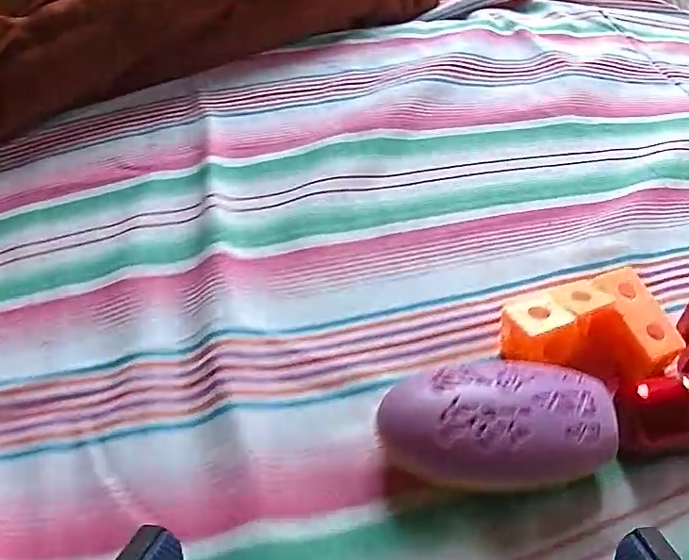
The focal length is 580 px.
Pixel (157, 484) appears at a camera distance of 7 inches.
The distance separating pixel (333, 286) and pixel (40, 79) is roughly 9 inches.
The depth of pixel (442, 356) is 8 inches.
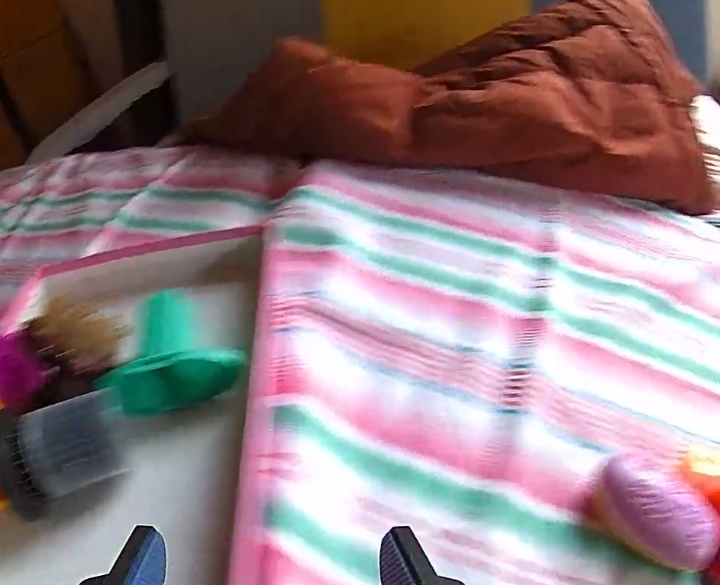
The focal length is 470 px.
Pixel (462, 54) appears at a camera distance of 22 inches.
The distance separating pixel (387, 306) and pixel (165, 420) is roughly 6 inches.
The depth of pixel (285, 443) is 8 inches.
